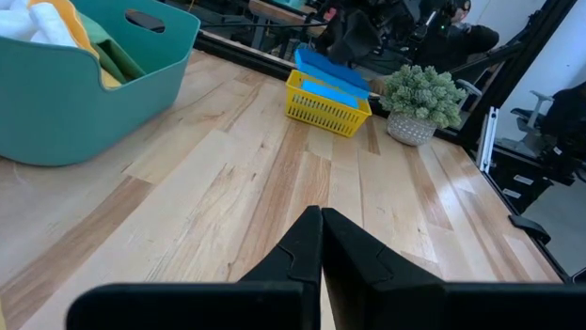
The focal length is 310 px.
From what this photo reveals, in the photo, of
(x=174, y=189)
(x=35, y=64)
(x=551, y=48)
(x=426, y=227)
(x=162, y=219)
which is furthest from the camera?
(x=551, y=48)

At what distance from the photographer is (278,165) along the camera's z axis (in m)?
0.422

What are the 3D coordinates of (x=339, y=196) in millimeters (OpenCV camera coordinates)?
(61, 42, 400)

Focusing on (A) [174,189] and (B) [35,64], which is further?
(A) [174,189]

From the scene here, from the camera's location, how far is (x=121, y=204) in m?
0.281

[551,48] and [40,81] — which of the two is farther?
[551,48]

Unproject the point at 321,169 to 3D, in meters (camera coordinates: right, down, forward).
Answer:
(0.041, 0.007, 0.445)

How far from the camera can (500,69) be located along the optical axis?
2.215ft

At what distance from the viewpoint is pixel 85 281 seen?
8.51 inches

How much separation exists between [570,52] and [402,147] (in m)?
0.473

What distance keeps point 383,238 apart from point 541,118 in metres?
0.713

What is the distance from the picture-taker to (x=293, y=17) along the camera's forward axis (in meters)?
2.034

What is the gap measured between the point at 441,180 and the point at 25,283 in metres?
0.566

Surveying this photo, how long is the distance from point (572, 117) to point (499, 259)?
583 millimetres

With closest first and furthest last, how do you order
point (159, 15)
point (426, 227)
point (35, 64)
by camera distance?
point (35, 64)
point (426, 227)
point (159, 15)

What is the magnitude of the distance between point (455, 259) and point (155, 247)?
33.7 cm

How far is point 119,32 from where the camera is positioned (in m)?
0.465

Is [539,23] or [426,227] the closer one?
[426,227]

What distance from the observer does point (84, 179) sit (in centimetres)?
29.1

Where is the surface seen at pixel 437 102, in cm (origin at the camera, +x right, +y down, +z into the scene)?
(27.0, -11.5, 56.4)

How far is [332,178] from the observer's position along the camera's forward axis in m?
0.436

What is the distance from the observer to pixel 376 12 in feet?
1.442

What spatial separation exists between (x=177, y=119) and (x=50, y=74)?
0.698 ft
